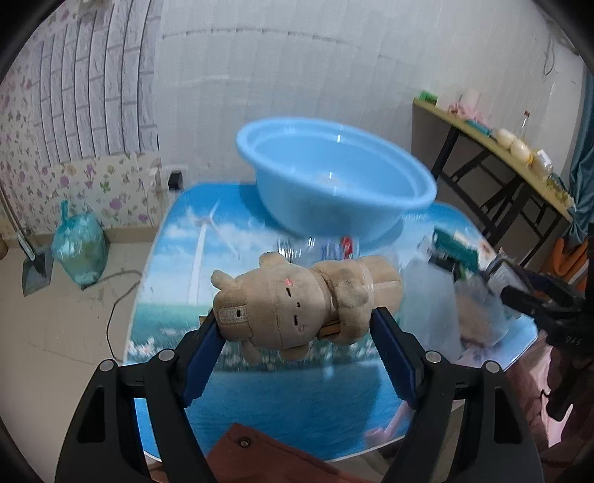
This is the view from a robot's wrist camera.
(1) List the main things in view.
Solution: Plush toy, blue basin, gripper jaws, table, plastic bag, side table with small items
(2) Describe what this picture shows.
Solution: A gripper with two dark jaws holds a tan plush toy over a table with a blue printed cover, where a large light blue basin and various other items sit.
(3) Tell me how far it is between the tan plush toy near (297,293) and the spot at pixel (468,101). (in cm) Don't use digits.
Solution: one hundred one centimetres
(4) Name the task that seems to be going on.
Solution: Picking up a plush toy
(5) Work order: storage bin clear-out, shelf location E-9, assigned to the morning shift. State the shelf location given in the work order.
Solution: The shelf location is E-9.
